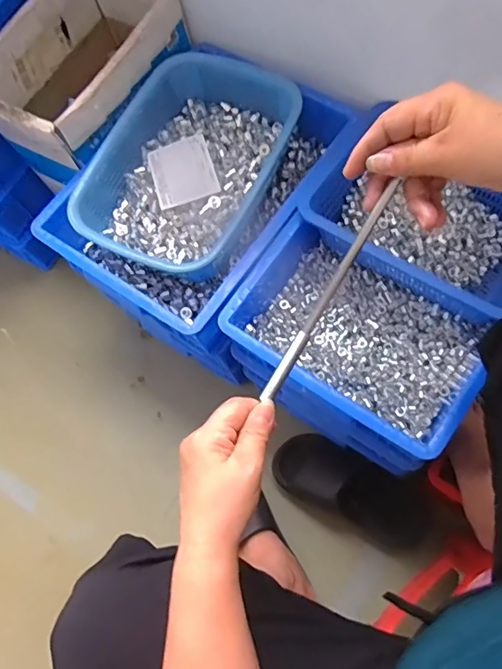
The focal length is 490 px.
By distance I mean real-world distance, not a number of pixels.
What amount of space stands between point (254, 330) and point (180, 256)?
14.4cm

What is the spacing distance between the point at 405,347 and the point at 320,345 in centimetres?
11.4

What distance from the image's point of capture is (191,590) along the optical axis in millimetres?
342

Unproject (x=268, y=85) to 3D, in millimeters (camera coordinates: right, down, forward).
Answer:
(26, -365, 726)

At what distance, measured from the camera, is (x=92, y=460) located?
2.980 ft

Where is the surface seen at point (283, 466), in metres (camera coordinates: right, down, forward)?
(0.052, 0.215, 0.798)

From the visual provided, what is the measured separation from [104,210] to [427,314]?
0.491 m

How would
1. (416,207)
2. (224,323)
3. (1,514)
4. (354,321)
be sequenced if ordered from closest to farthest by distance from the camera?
(416,207)
(224,323)
(354,321)
(1,514)

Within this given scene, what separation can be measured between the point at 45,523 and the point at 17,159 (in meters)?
0.637

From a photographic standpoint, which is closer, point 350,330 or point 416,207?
point 416,207

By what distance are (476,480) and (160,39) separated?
773mm

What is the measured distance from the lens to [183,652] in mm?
329

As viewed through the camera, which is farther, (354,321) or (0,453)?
(0,453)

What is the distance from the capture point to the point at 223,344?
70.3 cm

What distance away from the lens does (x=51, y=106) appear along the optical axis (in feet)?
2.867

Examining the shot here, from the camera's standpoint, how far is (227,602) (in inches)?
13.46

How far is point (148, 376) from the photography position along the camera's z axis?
952mm

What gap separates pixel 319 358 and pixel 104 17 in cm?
71.5

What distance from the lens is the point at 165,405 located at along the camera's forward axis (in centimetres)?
92.6

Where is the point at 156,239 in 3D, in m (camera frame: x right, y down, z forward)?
(-0.138, -0.139, 0.722)

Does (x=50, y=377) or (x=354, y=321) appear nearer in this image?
(x=354, y=321)

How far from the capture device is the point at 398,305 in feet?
2.215

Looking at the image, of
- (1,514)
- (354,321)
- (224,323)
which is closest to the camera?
(224,323)
